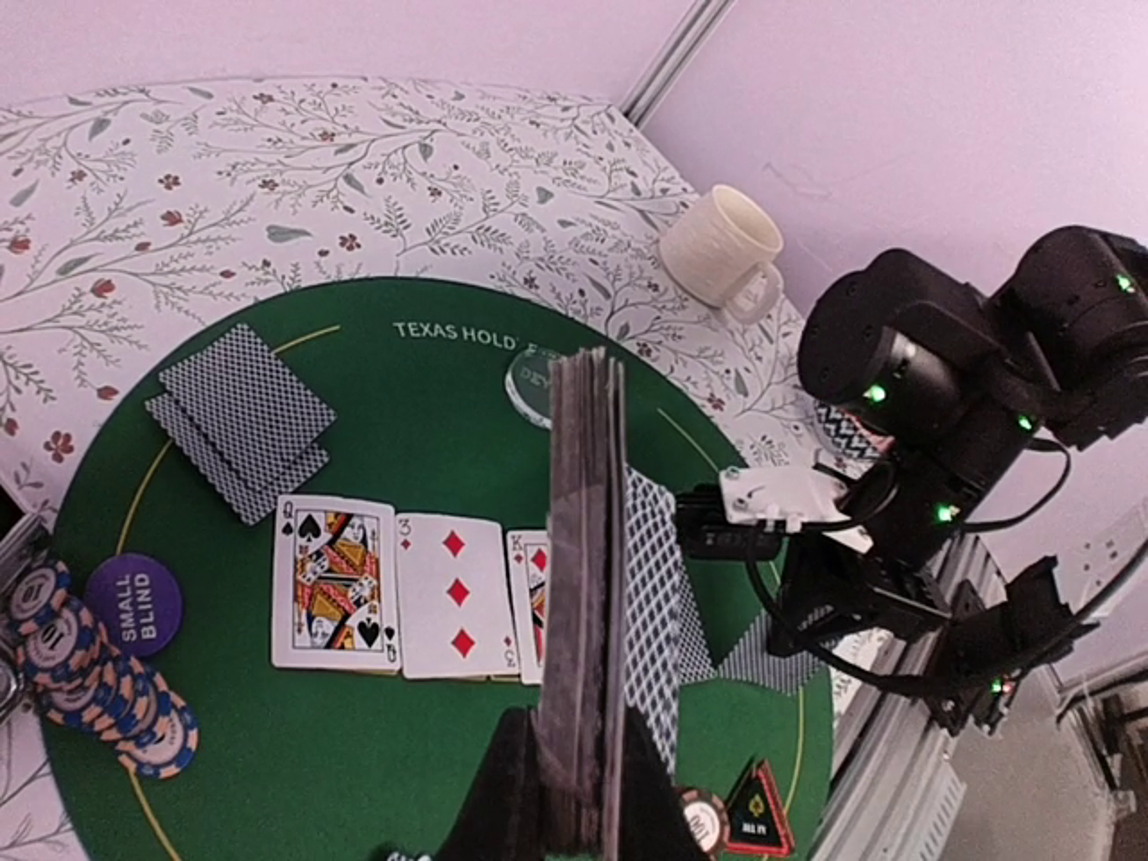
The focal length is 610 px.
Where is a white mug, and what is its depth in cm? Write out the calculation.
Location: (720, 250)
Edges: (686, 212), (776, 302)
Size in pixels = √((776 - 686)² + (302 - 212)²) = 127 px
Physical size ≈ 12.0 cm
Depth = focal length × physical size / size in pixels = 610 × 12.0 / 127 = 57.6 cm
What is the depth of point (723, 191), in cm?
55.6
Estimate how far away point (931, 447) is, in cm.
24.1
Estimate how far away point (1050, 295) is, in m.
0.198
